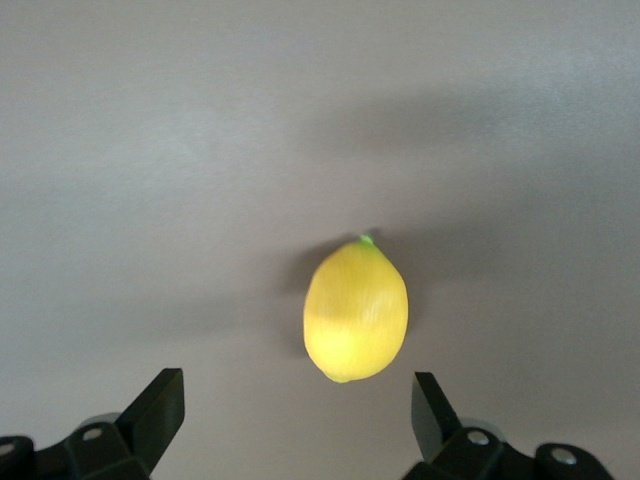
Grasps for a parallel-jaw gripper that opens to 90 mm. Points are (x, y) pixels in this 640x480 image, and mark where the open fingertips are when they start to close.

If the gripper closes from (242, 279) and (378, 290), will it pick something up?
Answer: No

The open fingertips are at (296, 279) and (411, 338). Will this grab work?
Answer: Yes

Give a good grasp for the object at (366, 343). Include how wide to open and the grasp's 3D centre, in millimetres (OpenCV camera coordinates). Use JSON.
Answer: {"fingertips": [[287, 321], [424, 299]], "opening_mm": 86, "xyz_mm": [20, 41, 240]}

